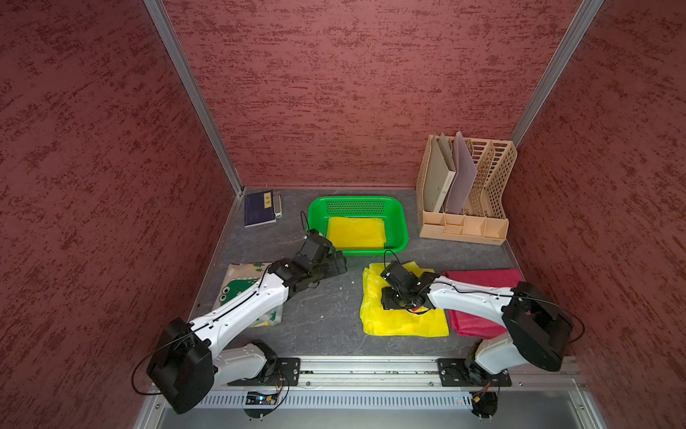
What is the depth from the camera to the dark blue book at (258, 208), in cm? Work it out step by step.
True span ~ 13.1 cm
Edges: (244, 211), (273, 205)
Apparent span = sqrt((273 - 244)**2 + (211 - 205)**2) = 30 px
Focal length ~ 260 px
Distance = focal length * true span / apparent span = 260 * 13.1 / 30 = 113.5 cm
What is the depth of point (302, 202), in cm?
118.1
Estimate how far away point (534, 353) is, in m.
0.450
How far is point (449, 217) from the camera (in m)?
1.025
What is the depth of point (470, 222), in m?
1.018
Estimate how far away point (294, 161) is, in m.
1.143
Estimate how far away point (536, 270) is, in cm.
93.9
